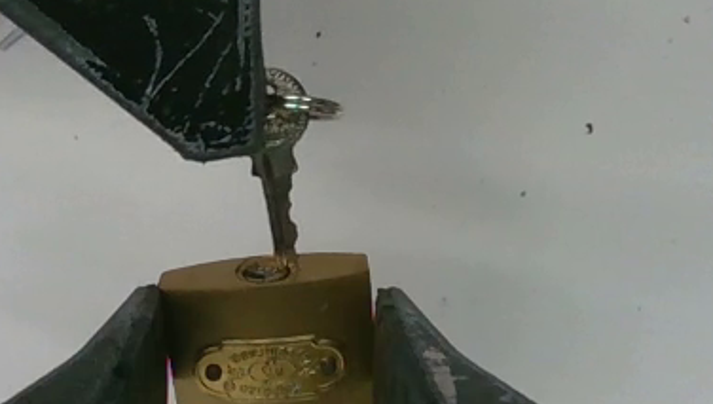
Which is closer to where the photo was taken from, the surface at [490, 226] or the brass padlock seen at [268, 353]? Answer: The brass padlock seen at [268, 353] sits closer.
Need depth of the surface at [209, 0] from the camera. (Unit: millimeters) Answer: I'd say 113 millimeters.
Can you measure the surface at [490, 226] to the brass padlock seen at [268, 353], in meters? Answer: ~0.213 meters
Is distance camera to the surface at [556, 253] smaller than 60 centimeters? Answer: yes
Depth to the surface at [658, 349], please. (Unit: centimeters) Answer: Roughly 31.8 centimeters from the viewpoint.
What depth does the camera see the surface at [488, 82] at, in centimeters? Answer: The depth is 33.1 centimeters.
